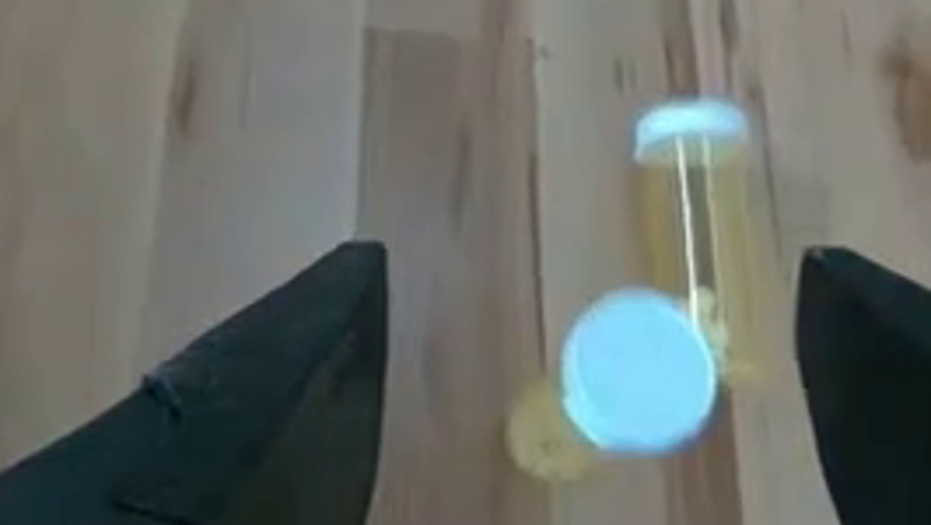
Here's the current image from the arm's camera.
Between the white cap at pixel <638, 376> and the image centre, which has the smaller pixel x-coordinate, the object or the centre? The centre
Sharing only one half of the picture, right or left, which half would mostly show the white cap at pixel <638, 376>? Right
